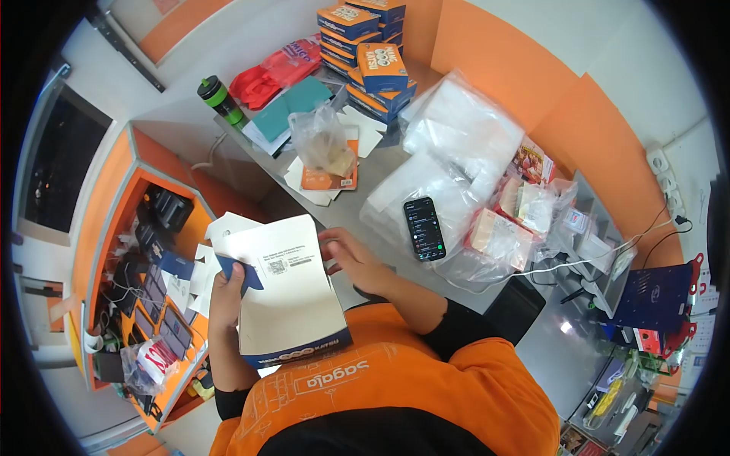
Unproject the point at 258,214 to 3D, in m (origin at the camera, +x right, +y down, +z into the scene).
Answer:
(-0.788, -0.125, 1.533)

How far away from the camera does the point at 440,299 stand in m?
0.373

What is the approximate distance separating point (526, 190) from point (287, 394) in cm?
61.1

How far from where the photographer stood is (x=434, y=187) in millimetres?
614

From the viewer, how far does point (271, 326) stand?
1.265ft

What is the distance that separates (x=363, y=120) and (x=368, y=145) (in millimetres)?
90

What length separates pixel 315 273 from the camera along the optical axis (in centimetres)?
38.6

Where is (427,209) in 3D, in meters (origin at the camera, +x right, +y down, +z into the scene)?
(0.155, -0.059, 0.607)

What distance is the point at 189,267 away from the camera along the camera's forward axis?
1.785 feet

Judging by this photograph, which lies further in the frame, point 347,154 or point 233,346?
point 347,154

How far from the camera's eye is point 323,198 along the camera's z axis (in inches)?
25.00

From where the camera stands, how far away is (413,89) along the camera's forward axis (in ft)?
1.880

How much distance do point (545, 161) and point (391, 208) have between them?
59.9 centimetres

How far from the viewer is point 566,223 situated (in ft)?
1.777

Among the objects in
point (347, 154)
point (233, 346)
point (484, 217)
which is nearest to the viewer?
point (233, 346)

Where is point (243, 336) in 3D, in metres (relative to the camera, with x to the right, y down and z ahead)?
(-0.210, 0.177, 0.322)

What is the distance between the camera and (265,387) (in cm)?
23.5

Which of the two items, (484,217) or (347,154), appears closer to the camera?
(484,217)

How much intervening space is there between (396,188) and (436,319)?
377 mm

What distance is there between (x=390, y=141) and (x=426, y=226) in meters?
0.321

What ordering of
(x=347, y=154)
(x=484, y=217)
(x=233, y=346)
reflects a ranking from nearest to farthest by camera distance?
(x=233, y=346) → (x=484, y=217) → (x=347, y=154)

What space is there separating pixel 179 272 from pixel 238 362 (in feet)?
1.372
